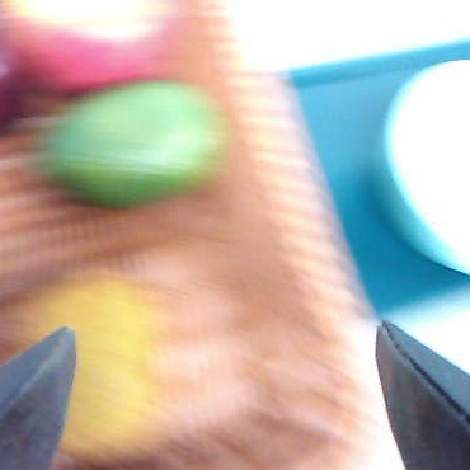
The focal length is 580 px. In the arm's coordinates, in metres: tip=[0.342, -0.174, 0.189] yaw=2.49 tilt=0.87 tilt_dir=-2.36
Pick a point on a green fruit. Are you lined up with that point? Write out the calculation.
Green fruit: pixel (137, 144)
Where the gripper would land, going straight down: (177, 436)
Gap right in the picture ≈ -0.026 m
Gap up in the picture ≈ 0.111 m
Picture right, in the arm's axes = (cos(yaw), sin(yaw)) = (cos(2.49), sin(2.49)) = (-0.795, 0.606)
Picture up, in the arm's axes = (-sin(yaw), cos(yaw)) = (-0.606, -0.795)
Move = gap right × picture right + gap up × picture up = -0.026 × (-0.795, 0.606) + 0.111 × (-0.606, -0.795) = (-0.047, -0.104) m
Target = tip + move = (0.342, -0.174) + (-0.047, -0.104) = (0.295, -0.278) m
Length of the move = √((-0.047)² + (-0.104)²) = 0.114 m
Lined up (within 0.02 m)? 0.114 ≥ 0.02, so no
